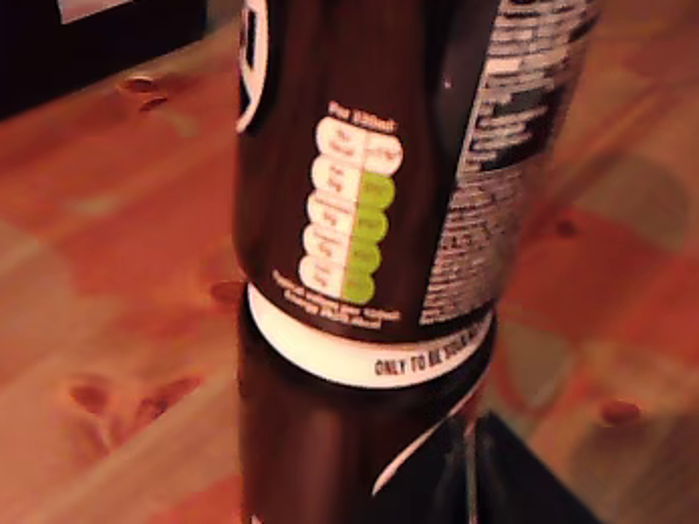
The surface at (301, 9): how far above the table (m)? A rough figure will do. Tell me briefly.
Its height is 0.19 m.
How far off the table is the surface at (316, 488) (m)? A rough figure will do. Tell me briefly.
Its height is 0.06 m.
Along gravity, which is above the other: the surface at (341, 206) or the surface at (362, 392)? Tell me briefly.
It's the surface at (341, 206).
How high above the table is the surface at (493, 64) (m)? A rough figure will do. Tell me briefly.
It's 0.19 m up.
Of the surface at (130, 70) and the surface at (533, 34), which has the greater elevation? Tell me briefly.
The surface at (533, 34) is higher.
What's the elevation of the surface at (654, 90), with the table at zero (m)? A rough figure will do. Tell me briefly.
Its height is 0.00 m.
